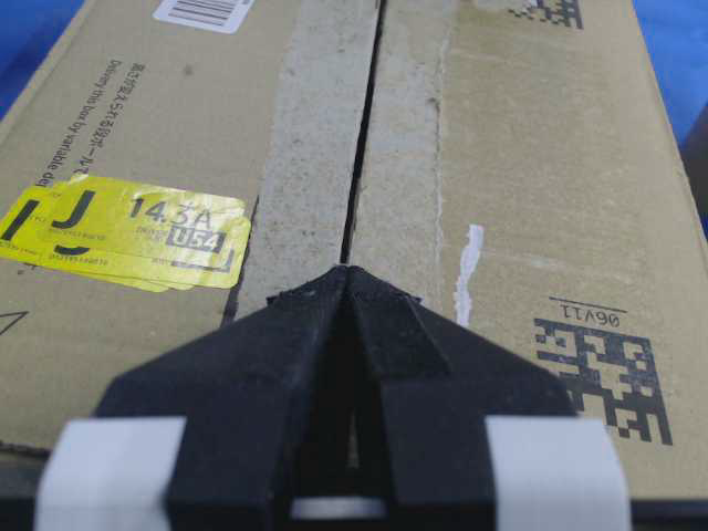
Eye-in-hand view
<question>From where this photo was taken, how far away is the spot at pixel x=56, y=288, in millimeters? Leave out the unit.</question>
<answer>171</answer>
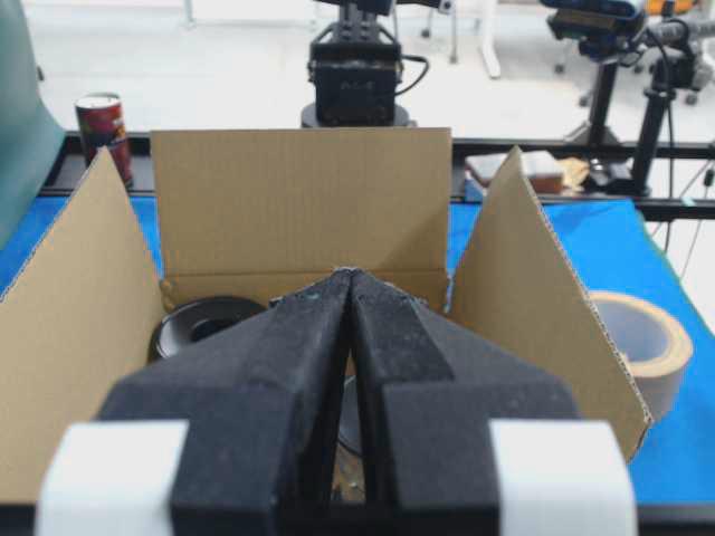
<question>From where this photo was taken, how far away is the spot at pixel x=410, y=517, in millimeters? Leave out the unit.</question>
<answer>63</answer>
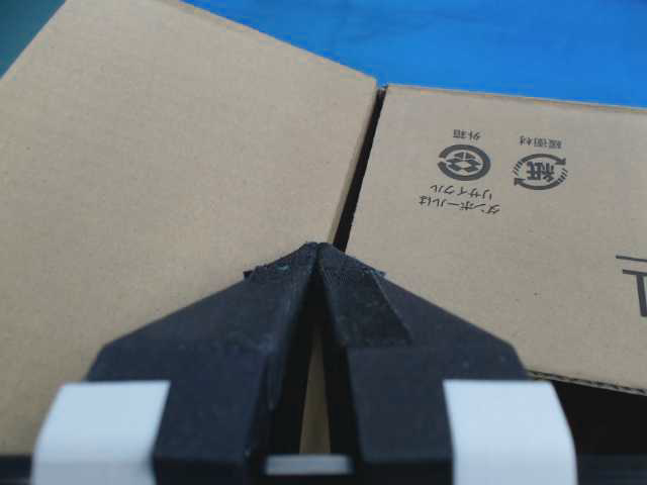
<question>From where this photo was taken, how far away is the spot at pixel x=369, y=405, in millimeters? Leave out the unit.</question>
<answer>69</answer>
